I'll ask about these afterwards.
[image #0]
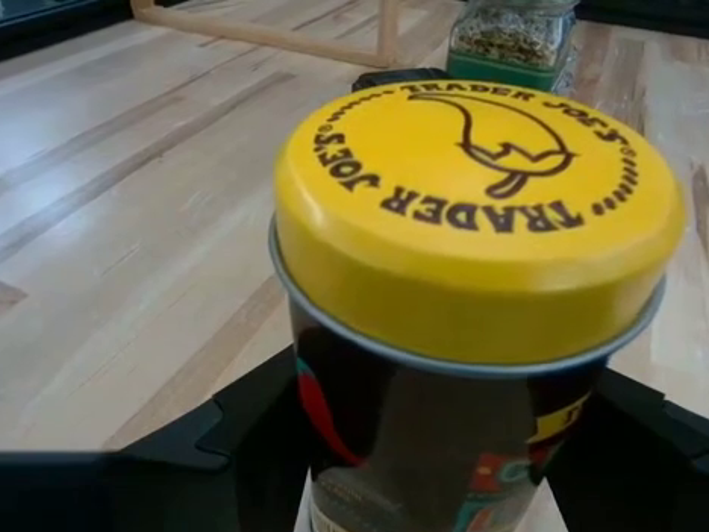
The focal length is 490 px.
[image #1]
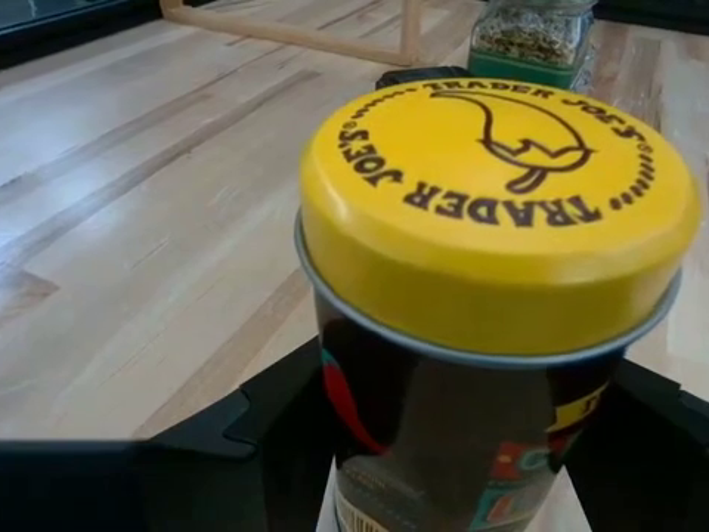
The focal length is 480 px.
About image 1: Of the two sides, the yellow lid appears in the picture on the right.
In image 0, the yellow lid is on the right.
